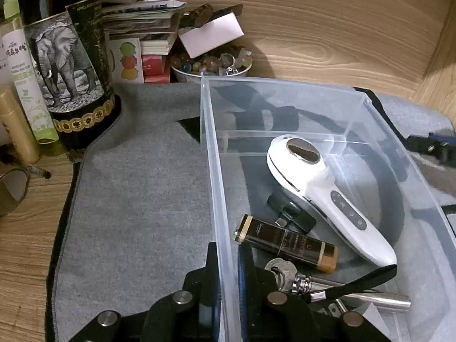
How far away does the grey mat at (143, 190) sit from the point where this was shot, in millimetres? Tell me briefly.
Somewhere near 201 mm.

How far away does the black-and-gold tube at (287, 241) sit from the point where this was shot, in millimetres? Tell me briefly.
Somewhere near 170 mm.

How far away does the elephant label at (69, 50) sit from the point where this was shot, in millimetres? Tell me briefly.
Somewhere near 131 mm.

